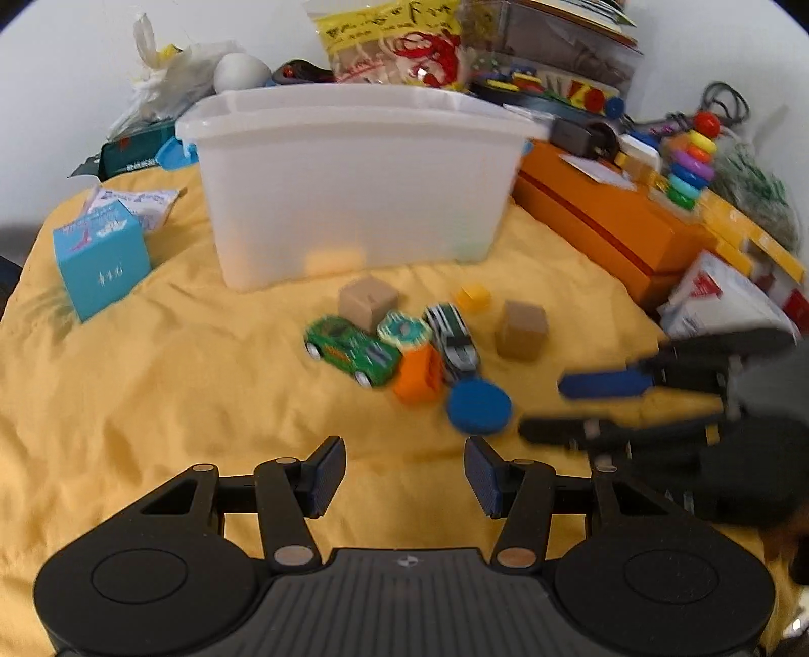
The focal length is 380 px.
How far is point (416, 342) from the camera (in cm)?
23.6
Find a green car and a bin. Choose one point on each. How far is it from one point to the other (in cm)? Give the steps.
Green car: at (352, 349), depth ≈ 22.6 cm
Bin: at (354, 177), depth ≈ 23.7 cm
Offset in the image plane ≈ 12.0 cm
Depth offset = 23.7 - 22.6 = 1.1 cm
Distance = √(offset in the image plane² + depth offset²) = √(12.0² + 1.1²) = 12.1 cm
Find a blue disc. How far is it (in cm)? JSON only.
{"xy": [478, 406], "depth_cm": 21.5}
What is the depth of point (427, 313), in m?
0.262
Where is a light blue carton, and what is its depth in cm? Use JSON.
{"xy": [101, 259], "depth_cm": 22.1}
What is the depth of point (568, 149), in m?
0.399
